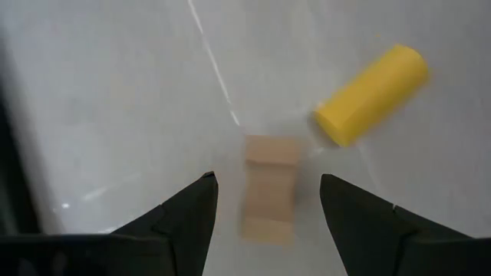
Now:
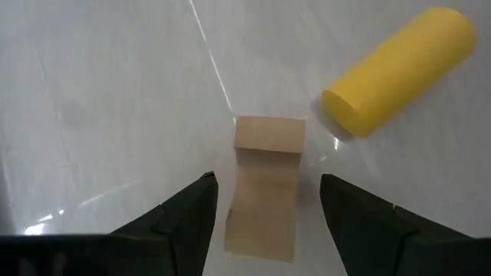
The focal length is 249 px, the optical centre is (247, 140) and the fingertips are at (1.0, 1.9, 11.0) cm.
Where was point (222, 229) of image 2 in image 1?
[232, 221]
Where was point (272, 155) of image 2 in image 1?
[275, 161]
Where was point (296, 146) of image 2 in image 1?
[293, 159]
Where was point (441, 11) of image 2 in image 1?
[404, 50]
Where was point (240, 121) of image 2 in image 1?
[248, 138]
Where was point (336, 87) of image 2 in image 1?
[323, 109]
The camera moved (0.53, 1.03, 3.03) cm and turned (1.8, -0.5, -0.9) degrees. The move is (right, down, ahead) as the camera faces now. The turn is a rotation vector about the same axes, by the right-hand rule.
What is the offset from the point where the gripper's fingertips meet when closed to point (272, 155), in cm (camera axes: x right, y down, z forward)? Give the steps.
Same point in image 1: (275, 161)
Lens distortion: small, but there's too little parallax to triangulate reliably
Depth ≈ 11.0 cm
Right of the camera = (x − centre x) × depth ÷ focal length = (272 − 247) × 11.0 ÷ 249 = 1.1 cm
Down from the camera = (y − centre y) × depth ÷ focal length = (155 − 140) × 11.0 ÷ 249 = 0.7 cm
From the fingertips = (right, down, depth) − fingertips = (1.1, 0.7, 11.0) − (1.0, 1.9, 11.0) = (0.1, -1.2, 0.0) cm
Between the fingers? maybe
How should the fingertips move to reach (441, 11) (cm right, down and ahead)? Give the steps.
Same point in image 1: (404, 50)
Lens distortion: small
Corrected for the turn = (404, 50) rotated by (-1.8, 0.5, 0.9) degrees = (407, 61)
Disparity in y = 61 − 11 = 50 px
Pixels from centre = 61 − 140 = -79 px
Depth = (focal length × move down − pixels from centre × move ahead) ÷ disparity = (249 × 1.03 − (-79) × 3.03) ÷ 50 = (256.47 − (-239.37)) ÷ 50 = 495.84 ÷ 50 = 9.9 cm
Right of the camera = (x − centre x) × depth ÷ focal length = (441 − 247) × 9.9 ÷ 249 = 7.7 cm
Down from the camera = (y − centre y) × depth ÷ focal length = (11 − 140) × 9.9 ÷ 249 = -5.1 cm
From the fingertips = (right, down, depth) − fingertips = (7.7, -5.1, 9.9) − (1.0, 1.9, 11.0) = (6.7, -7.0, -1.1) cm
Between the fingers? no
